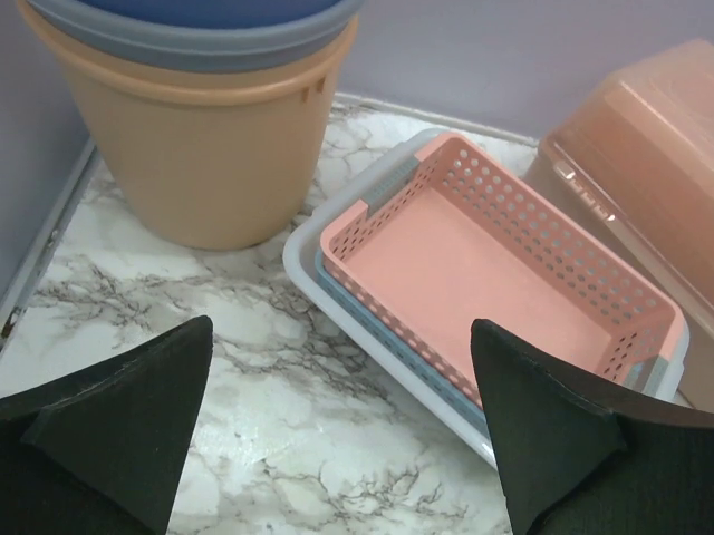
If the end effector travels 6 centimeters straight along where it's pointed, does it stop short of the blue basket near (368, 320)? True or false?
true
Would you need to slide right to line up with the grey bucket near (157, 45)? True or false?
false
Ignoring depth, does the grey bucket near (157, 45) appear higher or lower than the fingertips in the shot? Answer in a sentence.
The grey bucket near (157, 45) is higher in the shot.
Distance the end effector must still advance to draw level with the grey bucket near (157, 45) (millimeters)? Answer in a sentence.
The forward offset of the grey bucket near (157, 45) from the gripper's fingertips along the approach axis is 172 millimeters.
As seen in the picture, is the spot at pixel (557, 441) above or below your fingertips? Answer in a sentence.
The spot at pixel (557, 441) appears below the fingertips in the picture.
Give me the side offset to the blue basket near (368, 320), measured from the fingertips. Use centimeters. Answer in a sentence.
The sideways correction needed to align the end effector with the blue basket near (368, 320) is 1.4 centimeters to the right.
